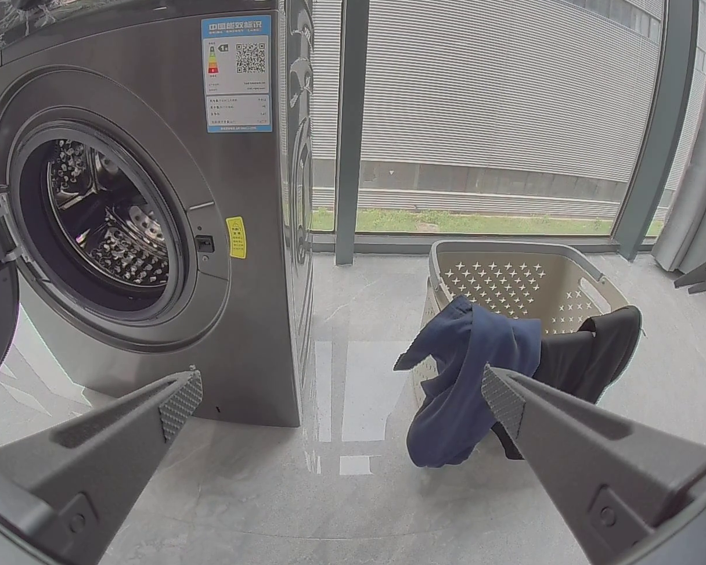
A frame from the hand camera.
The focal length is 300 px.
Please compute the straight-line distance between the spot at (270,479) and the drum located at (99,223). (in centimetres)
Around 64.2 cm.
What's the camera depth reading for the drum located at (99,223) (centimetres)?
Around 52.2 cm.
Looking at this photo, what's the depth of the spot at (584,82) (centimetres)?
Around 88.3 cm.
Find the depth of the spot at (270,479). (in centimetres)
Around 54.6 cm.
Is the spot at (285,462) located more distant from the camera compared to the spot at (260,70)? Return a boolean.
True
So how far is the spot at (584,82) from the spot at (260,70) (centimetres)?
Around 138.0 cm.
